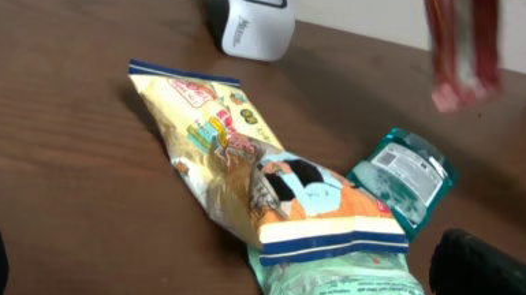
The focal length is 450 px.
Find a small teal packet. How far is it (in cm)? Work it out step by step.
Position in the image: (409, 176)
Opposite edges: (377, 149), (436, 205)
Span in the image = sqrt((436 - 377)^2 + (205 - 149)^2) = 81 px
True span ≈ 6.6 cm
Distance = focal length * true span / span in the image = 450 * 6.6 / 81 = 36.7 cm
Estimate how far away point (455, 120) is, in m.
0.600
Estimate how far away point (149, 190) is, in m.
0.316
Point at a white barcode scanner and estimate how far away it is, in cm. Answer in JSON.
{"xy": [250, 18], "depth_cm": 49.0}
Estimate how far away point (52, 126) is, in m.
0.333
